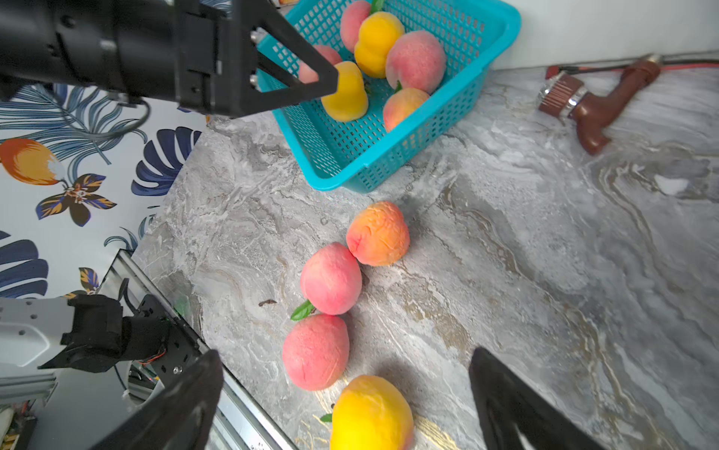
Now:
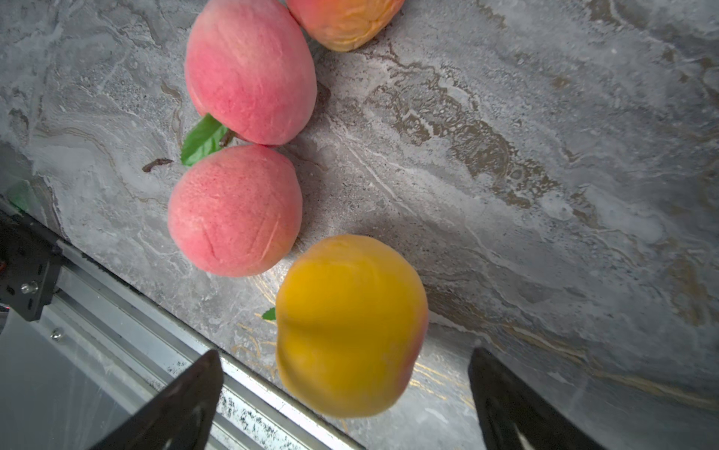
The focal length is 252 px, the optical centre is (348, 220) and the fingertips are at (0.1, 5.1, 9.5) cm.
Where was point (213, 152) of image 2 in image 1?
[307, 316]
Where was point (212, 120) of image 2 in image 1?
[309, 301]
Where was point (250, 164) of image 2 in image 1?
[326, 330]
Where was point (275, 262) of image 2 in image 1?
[331, 384]
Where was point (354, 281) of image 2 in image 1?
[372, 411]
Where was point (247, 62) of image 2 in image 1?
[331, 287]
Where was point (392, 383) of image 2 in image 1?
out of view
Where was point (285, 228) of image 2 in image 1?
[339, 366]
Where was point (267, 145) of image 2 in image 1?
[334, 315]
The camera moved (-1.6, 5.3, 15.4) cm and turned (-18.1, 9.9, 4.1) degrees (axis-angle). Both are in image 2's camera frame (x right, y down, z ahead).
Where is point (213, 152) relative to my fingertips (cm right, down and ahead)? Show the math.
In image 1: (307, 316)
Lens distortion: small, but non-square pixels can throw off triangulation
Estimated depth ~ 14.2 cm
Right of the camera ~ -7.6 cm
Down from the camera ~ -3.6 cm
From the fingertips = (right, down, depth) - fingertips = (-7.6, -3.6, 14.2) - (0.1, 5.1, 9.5) = (-7.7, -8.7, 4.7) cm
Between the fingers? no
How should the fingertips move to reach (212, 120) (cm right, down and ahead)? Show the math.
In image 1: (309, 301)
Lens distortion: small, but non-square pixels can throw off triangulation
Estimated depth ~ 14.7 cm
Right of the camera ~ -7.9 cm
Down from the camera ~ -5.4 cm
From the fingertips = (right, down, depth) - fingertips = (-7.9, -5.4, 14.7) - (0.1, 5.1, 9.5) = (-8.0, -10.5, 5.2) cm
Between the fingers? no
